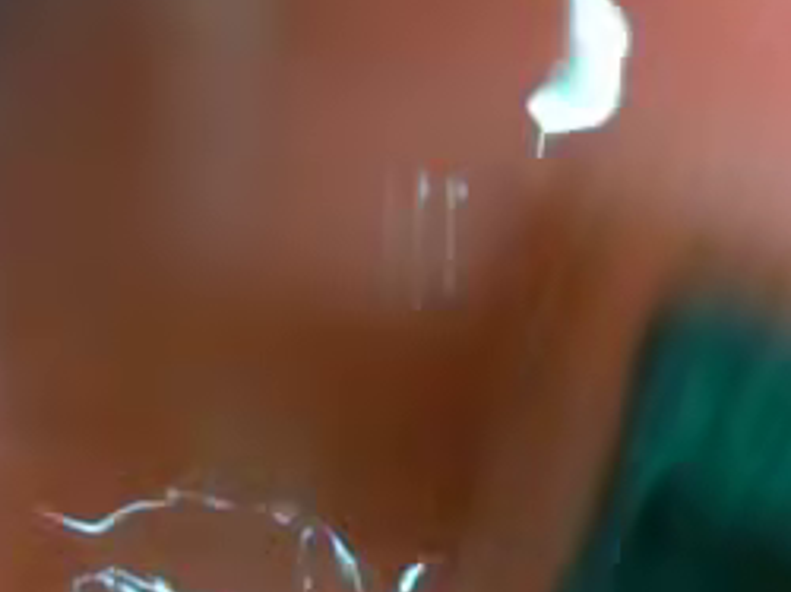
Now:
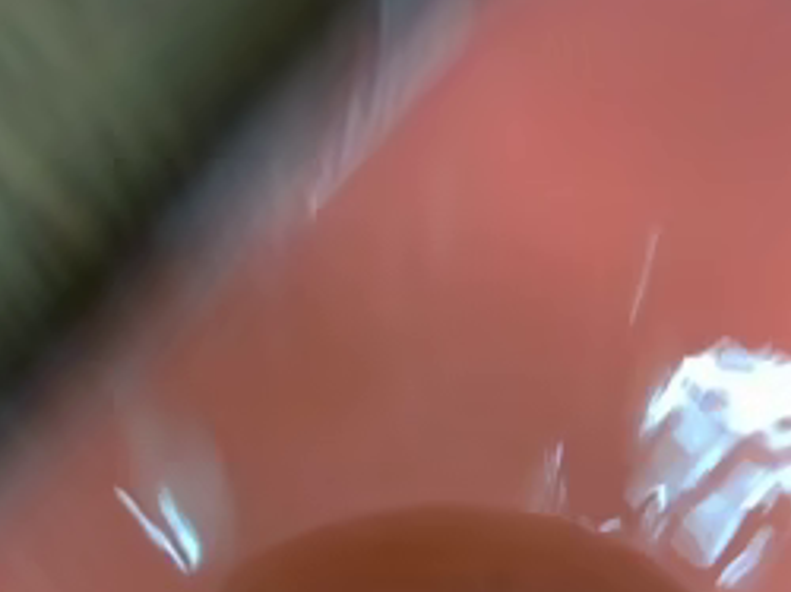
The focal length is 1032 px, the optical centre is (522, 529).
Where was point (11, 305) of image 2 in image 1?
out of view
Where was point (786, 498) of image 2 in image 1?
out of view
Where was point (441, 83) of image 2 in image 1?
out of view
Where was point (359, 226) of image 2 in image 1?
out of view
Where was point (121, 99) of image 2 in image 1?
out of view
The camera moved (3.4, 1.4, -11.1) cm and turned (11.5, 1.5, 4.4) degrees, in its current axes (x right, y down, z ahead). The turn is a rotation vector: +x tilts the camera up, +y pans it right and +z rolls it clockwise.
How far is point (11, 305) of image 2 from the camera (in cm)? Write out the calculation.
In image 1: out of view, so can't triangulate
Estimated depth ~ 18.3 cm
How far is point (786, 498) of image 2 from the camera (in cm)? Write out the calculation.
In image 1: out of view, so can't triangulate
Estimated depth ~ 18.9 cm
